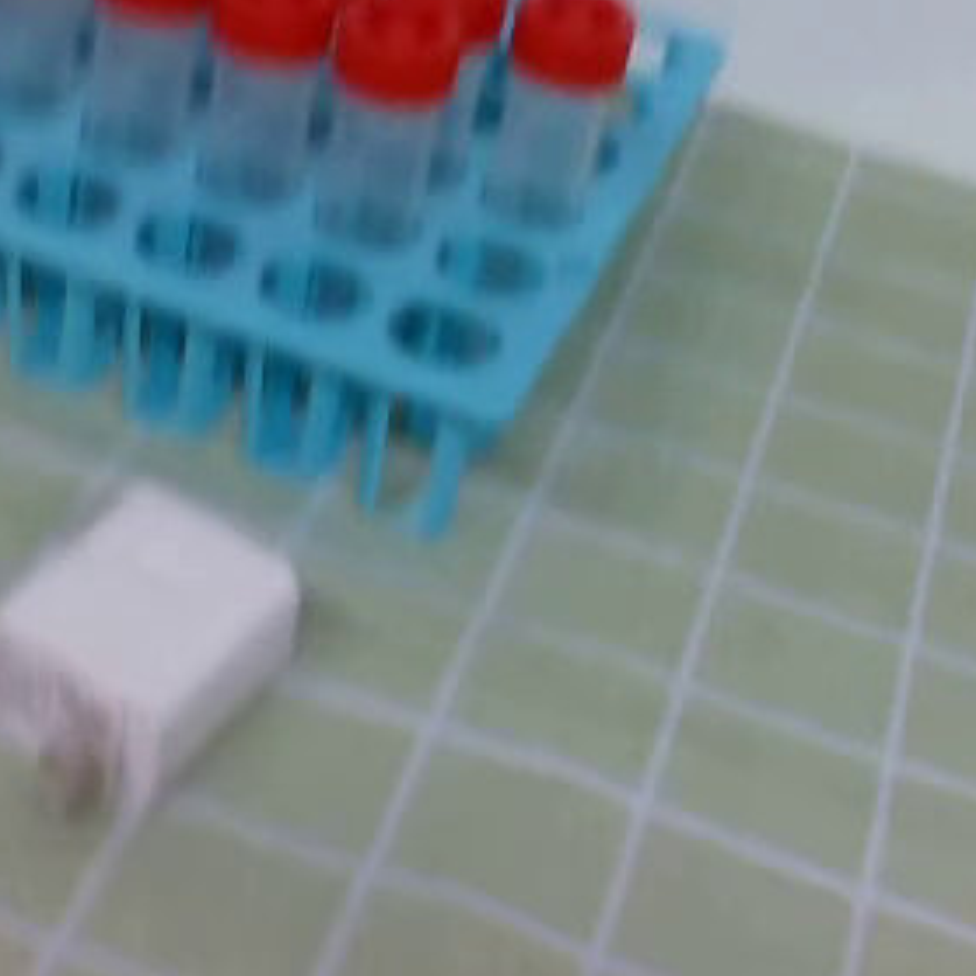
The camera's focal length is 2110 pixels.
Q1. Suppose the image is rotated so its left edge becomes the top edge. Would the white charger be below or above the test tube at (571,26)?
A1. above

Q2. If the white charger tows the test tube behind it, which way is the pair heading in the image, left or right?
A2. left

Q3. If a loop walks image rows from top to bottom, which of the test tube or the white charger does it hit first?
A3. the test tube

